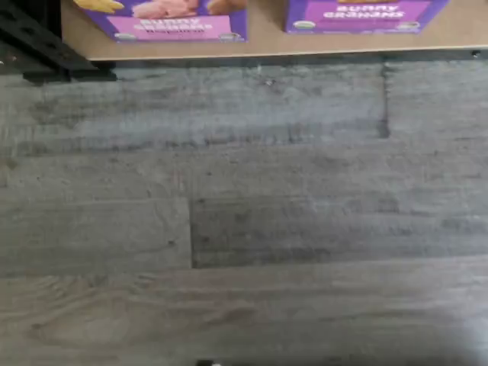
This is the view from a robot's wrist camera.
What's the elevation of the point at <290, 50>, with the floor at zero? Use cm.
6.9
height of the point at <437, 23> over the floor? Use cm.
7.0
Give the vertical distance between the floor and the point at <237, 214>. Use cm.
0.0
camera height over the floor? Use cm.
54.7
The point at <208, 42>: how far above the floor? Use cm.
7.5
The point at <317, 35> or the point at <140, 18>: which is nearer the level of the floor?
point at <317, 35>
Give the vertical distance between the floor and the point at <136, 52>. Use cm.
7.3
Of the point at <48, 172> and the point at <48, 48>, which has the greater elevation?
point at <48, 48>
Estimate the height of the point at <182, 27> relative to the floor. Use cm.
12.9
